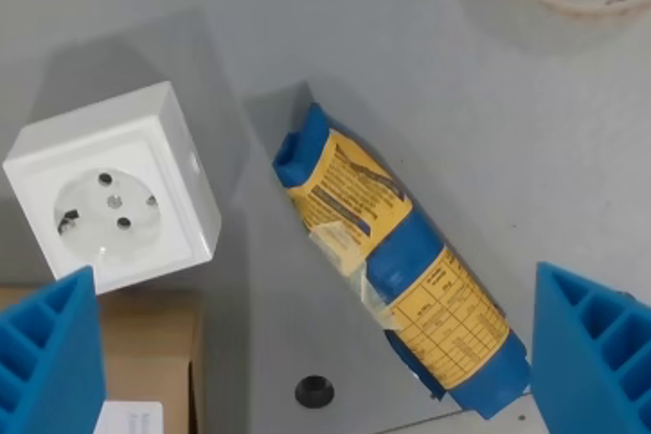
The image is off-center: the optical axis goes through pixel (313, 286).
<question>Relative to the camera, what is the 3D location of the white socket? Give three values in cm along the axes x right, y down, z forward.</question>
<answer>(-7.8, -4.0, 41.6)</answer>
